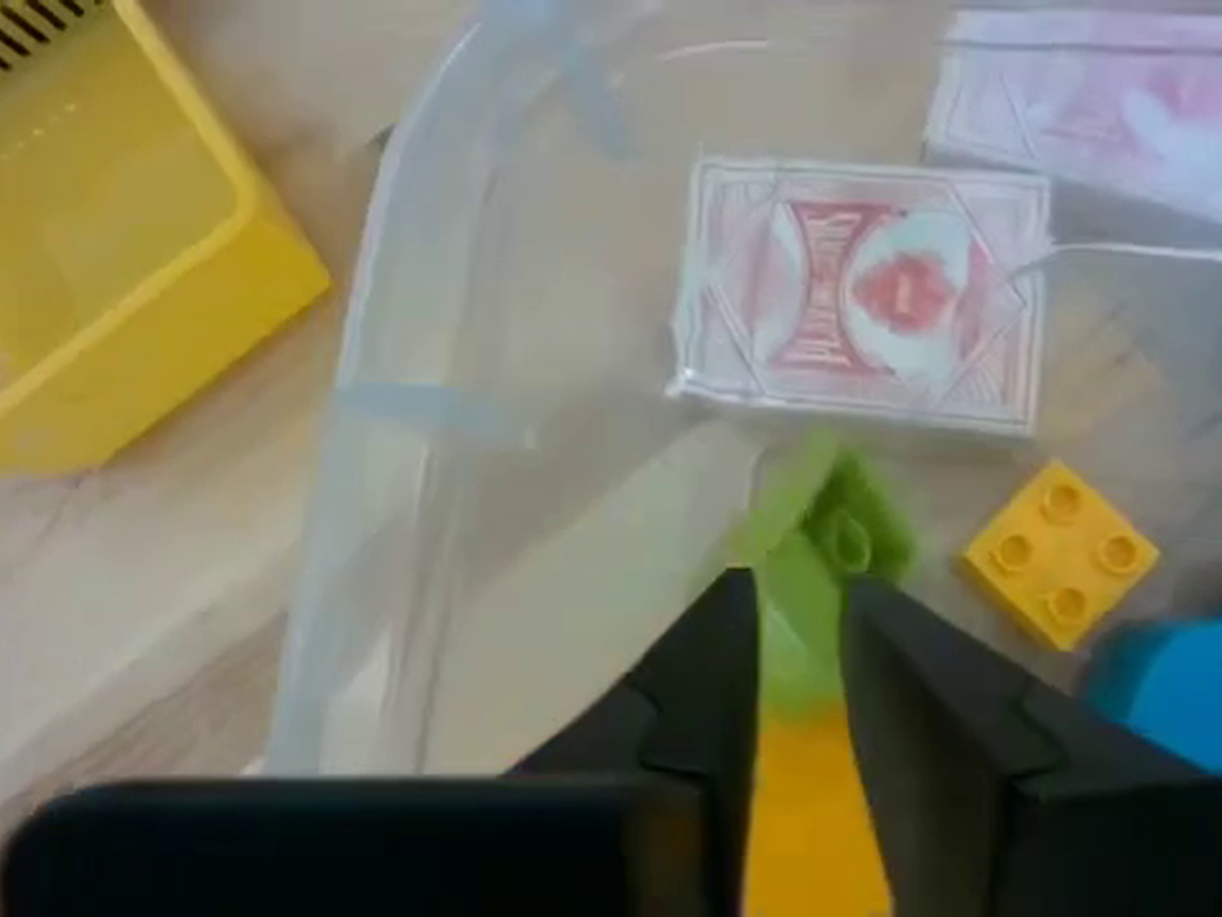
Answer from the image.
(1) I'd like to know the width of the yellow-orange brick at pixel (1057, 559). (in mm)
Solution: 33 mm
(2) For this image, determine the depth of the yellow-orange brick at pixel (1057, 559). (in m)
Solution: 0.189 m
